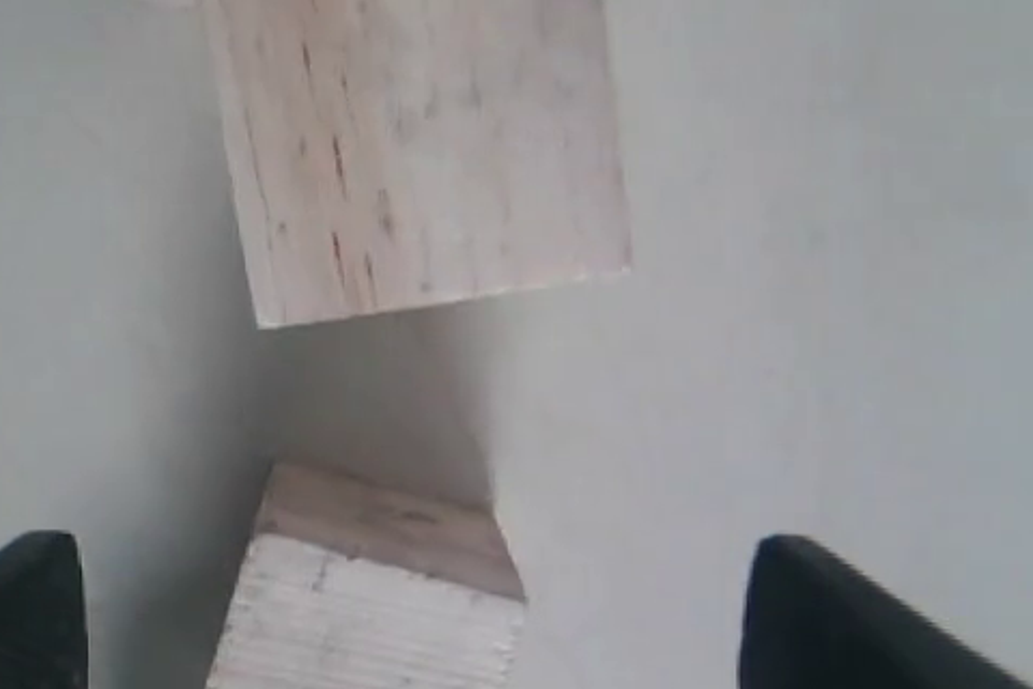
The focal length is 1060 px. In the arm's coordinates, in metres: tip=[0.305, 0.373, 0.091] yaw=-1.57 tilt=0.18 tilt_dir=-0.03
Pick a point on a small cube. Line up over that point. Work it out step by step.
Small cube: pixel (364, 653)
Where the gripper would land: (399, 373)
Gap right in the image ≈ -0.006 m
Gap up in the image ≈ -0.037 m
Image right, in the arm's axes = (cos(yaw), sin(yaw)) = (cos(-1.57), sin(-1.57)) = (0.001, -1.000)
Image up, in the arm's axes = (-sin(yaw), cos(yaw)) = (1.000, 0.001)
Move = gap right × image right + gap up × image up = -0.006 × (0.001, -1.000) + (-0.037) × (1.000, 0.001) = (-0.037, 0.006) m
New position = tip + move = (0.305, 0.373) + (-0.037, 0.006) = (0.268, 0.379) m
Length of the move = √((-0.037)² + 0.006²) = 0.037 m
Already lined up (within 0.02 m)? 0.037 ≥ 0.02, so no
